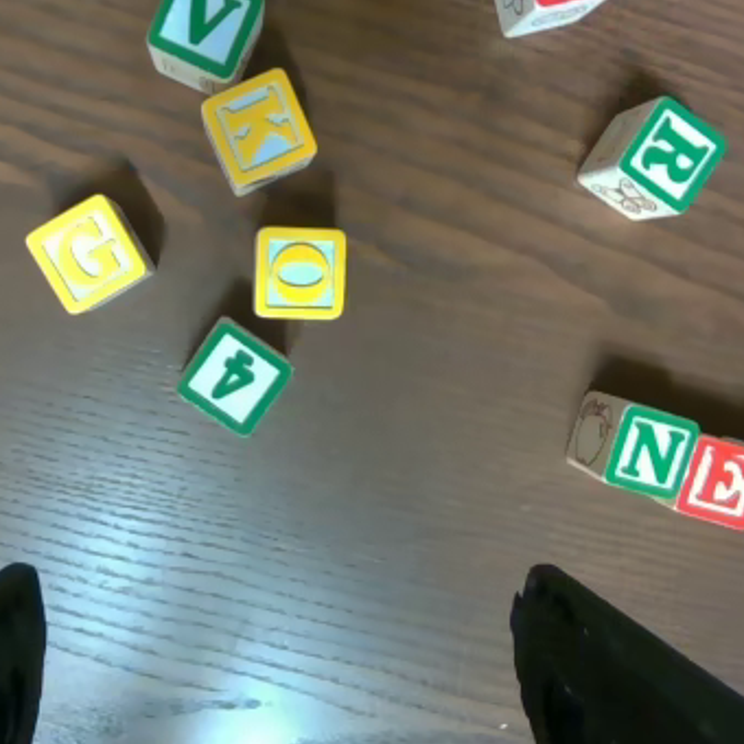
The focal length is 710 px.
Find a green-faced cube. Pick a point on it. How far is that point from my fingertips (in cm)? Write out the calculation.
Where the fingertips would meet: at (266, 607), depth ≈ 9.5 cm
Green-faced cube: at (208, 22), depth ≈ 22.7 cm
Forward = object depth - fingertip depth = 22.7 - 9.5 = 13.2 cm
Right of the fingertips ≈ -2.0 cm
Down from the fingertips ≈ -14.0 cm
Distance = √(forward² + right² + down²) = √(13.2² + (-2.0)² + (-14.0)²) = 19.3 cm
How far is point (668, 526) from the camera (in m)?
0.288
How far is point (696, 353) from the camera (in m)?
0.281
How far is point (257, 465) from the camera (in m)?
0.275
